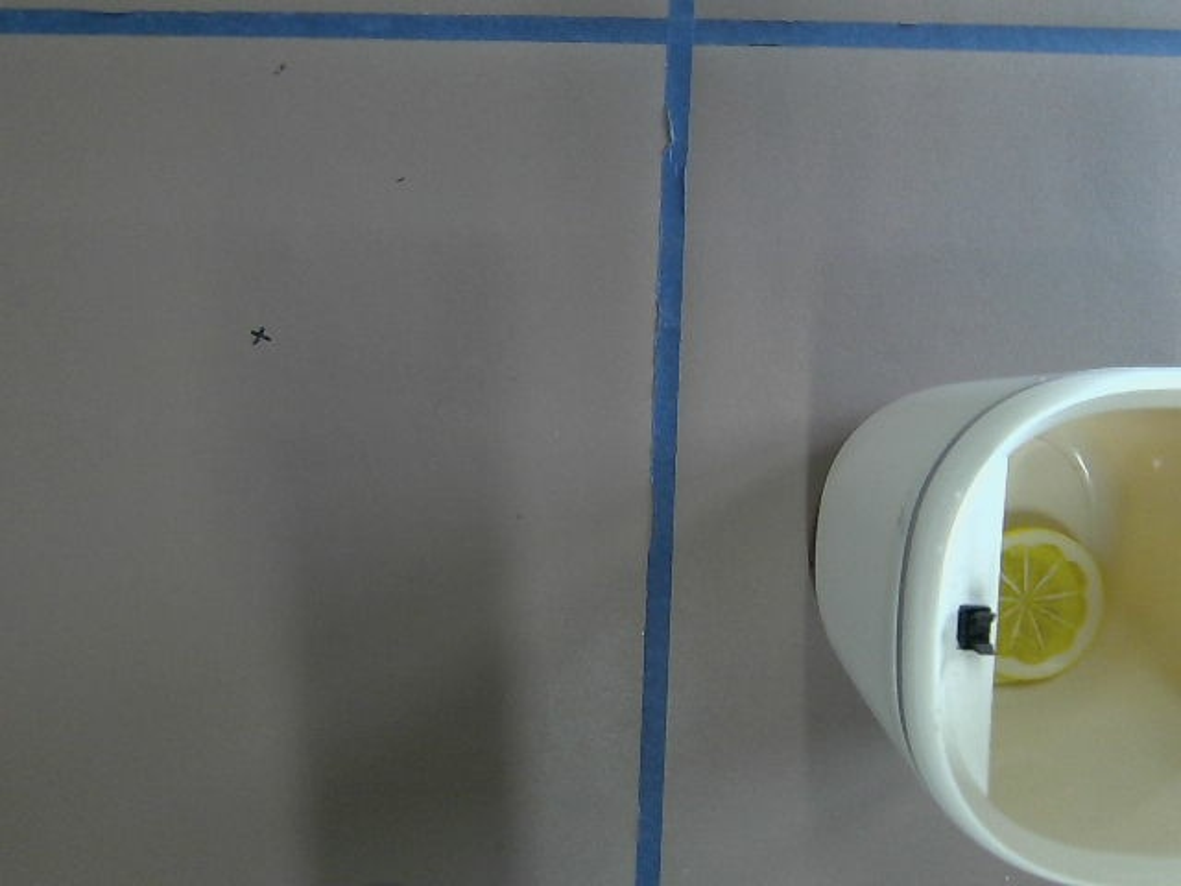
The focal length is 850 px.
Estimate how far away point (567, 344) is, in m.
0.347
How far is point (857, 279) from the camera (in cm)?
34.3
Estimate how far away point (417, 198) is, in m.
0.345
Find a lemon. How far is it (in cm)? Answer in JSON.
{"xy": [1052, 589], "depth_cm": 33.8}
